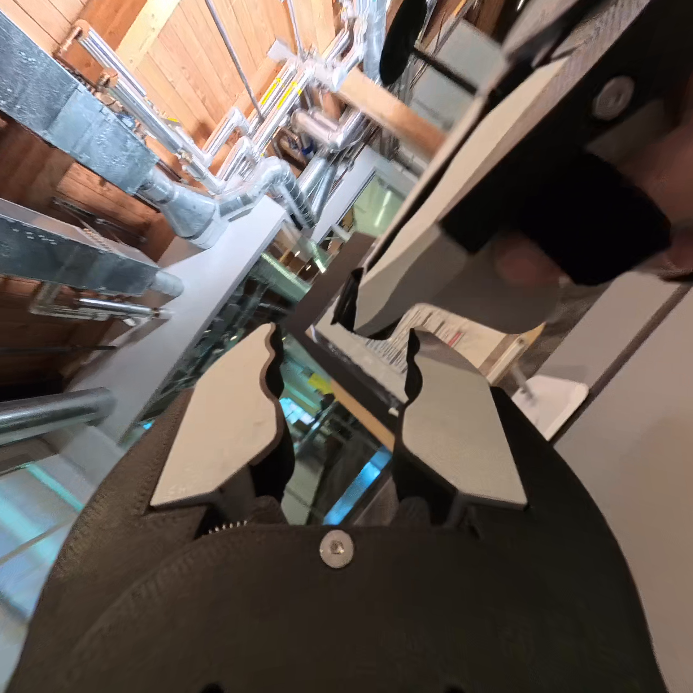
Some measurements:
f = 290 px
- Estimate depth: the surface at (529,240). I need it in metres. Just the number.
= 0.08
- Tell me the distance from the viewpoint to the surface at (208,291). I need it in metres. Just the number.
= 2.88
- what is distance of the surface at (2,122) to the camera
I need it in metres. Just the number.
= 1.68
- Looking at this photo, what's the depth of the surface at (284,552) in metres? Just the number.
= 0.05
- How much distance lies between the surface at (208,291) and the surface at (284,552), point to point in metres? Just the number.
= 3.19
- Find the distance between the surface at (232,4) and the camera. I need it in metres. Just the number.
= 2.26
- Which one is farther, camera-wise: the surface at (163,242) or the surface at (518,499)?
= surface at (163,242)
